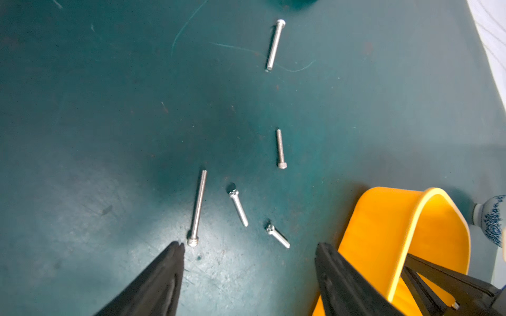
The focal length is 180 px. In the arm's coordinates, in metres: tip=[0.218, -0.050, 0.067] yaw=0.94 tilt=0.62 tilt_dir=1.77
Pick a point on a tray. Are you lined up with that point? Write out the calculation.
Tray: at (383, 219)
Going straight down, the gripper lands at: (221, 216)
Offset right in the image ~ 0.159 m
Offset up in the image ~ -0.015 m
Image right, in the arm's axes = (cos(yaw), sin(yaw)) = (cos(0.94), sin(0.94)) = (0.590, 0.808)
Image up, in the arm's axes = (-sin(yaw), cos(yaw)) = (-0.808, 0.590)
Move = offset right * image right + offset up * image up = 0.159 * (0.590, 0.808) + (-0.015) * (-0.808, 0.590) = (0.106, 0.120) m
New position = tip + move = (0.218, -0.050) + (0.106, 0.120) = (0.324, 0.070) m
Distance to move = sqrt(0.106**2 + 0.120**2) = 0.160 m
Lined up (within 0.02 m)? 0.160 >= 0.02, so no
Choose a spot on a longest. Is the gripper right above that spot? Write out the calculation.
Longest: at (197, 208)
Going straight down, the gripper lands at: (221, 216)
Offset right in the image ~ -0.019 m
Offset up in the image ~ 0.009 m
Image right, in the arm's axes = (cos(yaw), sin(yaw)) = (cos(0.94), sin(0.94)) = (0.590, 0.808)
Image up, in the arm's axes = (-sin(yaw), cos(yaw)) = (-0.808, 0.590)
Move = offset right * image right + offset up * image up = -0.019 * (0.590, 0.808) + 0.009 * (-0.808, 0.590) = (-0.018, -0.010) m
New position = tip + move = (0.218, -0.050) + (-0.018, -0.010) = (0.200, -0.060) m
Distance to move = sqrt((-0.018)**2 + (-0.010)**2) = 0.021 m
Lined up (within 0.02 m)? 0.021 >= 0.02, so no
